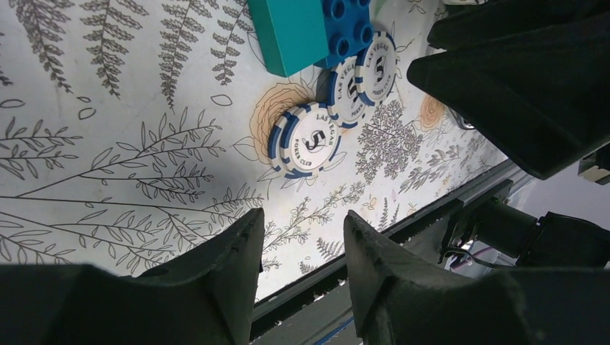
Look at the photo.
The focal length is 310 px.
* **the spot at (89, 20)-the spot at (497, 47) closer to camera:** the spot at (89, 20)
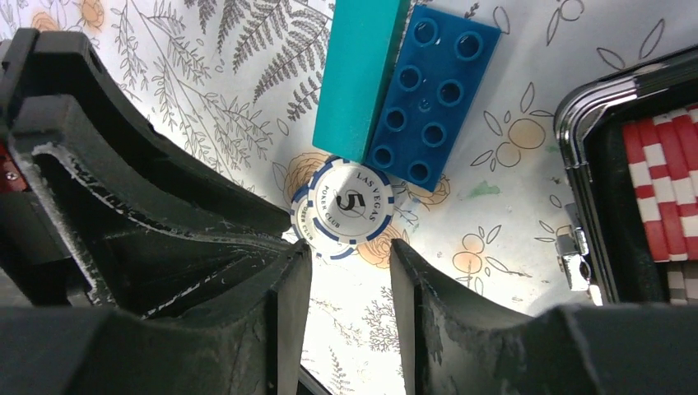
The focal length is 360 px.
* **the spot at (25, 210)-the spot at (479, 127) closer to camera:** the spot at (25, 210)
